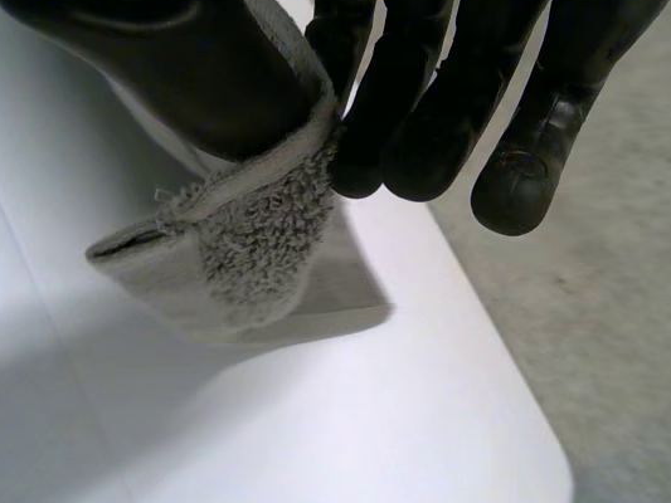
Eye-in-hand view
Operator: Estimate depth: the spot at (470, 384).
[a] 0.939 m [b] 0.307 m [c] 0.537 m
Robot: c
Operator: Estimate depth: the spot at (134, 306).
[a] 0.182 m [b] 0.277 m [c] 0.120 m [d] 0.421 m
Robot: b
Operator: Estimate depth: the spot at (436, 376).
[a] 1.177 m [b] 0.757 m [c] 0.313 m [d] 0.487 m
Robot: d
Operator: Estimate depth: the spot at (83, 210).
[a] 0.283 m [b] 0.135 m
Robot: a
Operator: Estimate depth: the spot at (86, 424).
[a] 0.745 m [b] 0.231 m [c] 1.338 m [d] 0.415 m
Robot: b
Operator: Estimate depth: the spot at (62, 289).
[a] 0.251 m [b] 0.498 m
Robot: a
